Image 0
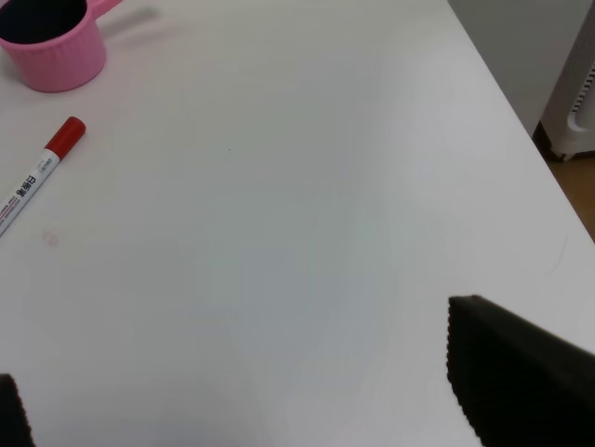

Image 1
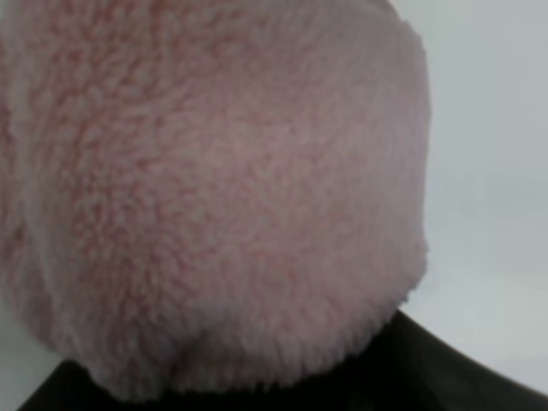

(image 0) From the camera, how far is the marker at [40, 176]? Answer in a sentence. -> It's 425 mm away.
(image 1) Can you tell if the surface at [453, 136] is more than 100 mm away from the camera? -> Yep.
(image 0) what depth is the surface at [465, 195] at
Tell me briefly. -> 422 mm from the camera.
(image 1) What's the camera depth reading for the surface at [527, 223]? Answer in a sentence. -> Its depth is about 158 mm.
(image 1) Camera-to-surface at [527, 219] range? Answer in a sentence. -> The camera is 158 mm from the surface at [527, 219].
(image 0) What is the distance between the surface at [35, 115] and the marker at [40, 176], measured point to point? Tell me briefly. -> ~89 mm
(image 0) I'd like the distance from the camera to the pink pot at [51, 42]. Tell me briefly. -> Estimated at 454 mm.
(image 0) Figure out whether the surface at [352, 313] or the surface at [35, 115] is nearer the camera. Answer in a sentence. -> The closer one is the surface at [352, 313].
